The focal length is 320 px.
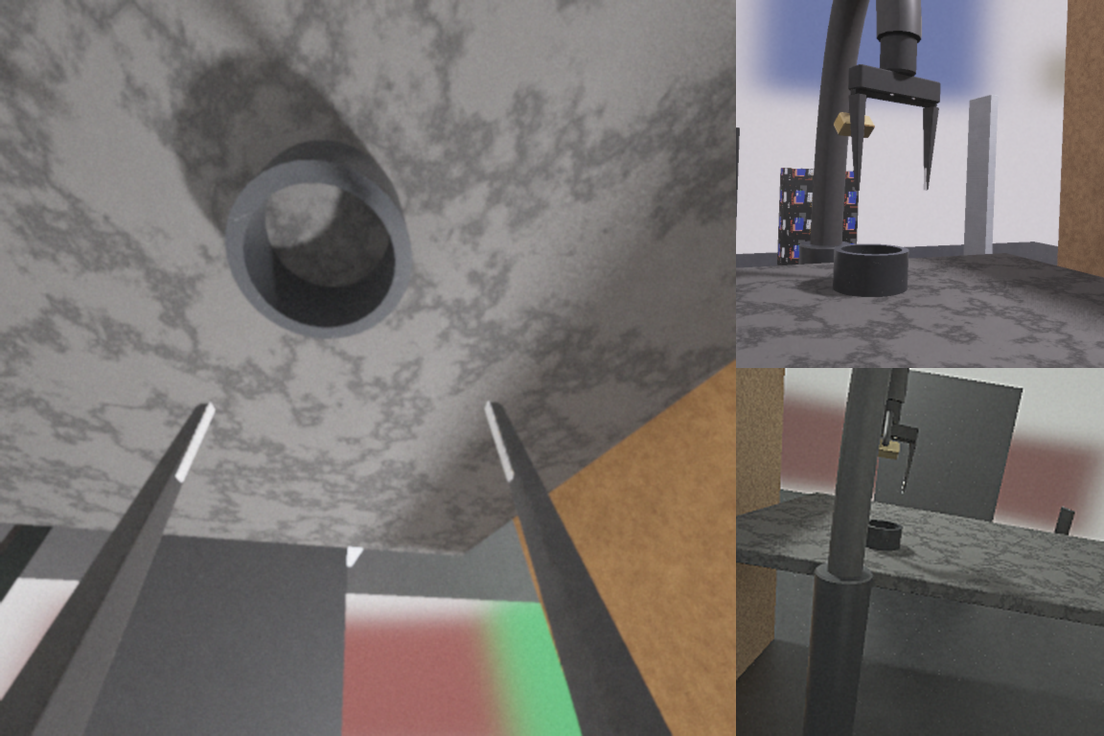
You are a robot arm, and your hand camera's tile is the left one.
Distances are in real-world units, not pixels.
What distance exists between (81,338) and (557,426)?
447 millimetres

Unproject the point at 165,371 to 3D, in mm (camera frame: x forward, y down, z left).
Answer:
(278, 3, 176)

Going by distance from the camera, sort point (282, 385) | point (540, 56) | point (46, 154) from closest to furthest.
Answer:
point (540, 56), point (46, 154), point (282, 385)

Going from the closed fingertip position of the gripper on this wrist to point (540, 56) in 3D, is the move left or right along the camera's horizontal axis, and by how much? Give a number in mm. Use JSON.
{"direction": "right", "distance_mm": 85}

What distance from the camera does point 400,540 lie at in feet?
1.886

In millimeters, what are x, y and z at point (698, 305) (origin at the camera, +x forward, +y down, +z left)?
(235, -46, -245)

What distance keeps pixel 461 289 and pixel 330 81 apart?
0.138m

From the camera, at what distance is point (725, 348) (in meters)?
0.263

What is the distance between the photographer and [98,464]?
1.262 feet

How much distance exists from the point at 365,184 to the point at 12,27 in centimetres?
16.6

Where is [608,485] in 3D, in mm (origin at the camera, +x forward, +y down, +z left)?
(523, 194, -397)

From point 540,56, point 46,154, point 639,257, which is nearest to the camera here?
point 540,56

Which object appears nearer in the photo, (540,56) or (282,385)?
(540,56)

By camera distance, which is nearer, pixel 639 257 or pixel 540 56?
pixel 540 56

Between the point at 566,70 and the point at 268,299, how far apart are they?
0.593 ft

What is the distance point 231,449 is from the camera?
1.197 feet

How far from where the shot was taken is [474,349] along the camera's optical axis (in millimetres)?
262

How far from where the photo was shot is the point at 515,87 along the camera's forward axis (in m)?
0.151

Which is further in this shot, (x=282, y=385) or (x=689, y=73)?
(x=282, y=385)

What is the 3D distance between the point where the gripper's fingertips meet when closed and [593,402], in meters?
0.298

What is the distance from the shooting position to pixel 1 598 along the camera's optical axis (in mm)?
1241

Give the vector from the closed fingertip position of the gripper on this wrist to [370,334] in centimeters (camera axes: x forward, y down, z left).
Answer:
(13.0, -4.1, -0.9)

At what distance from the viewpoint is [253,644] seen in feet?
3.780

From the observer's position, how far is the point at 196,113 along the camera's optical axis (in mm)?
156

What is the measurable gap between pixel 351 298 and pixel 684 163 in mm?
197

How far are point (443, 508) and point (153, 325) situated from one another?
1.438 ft
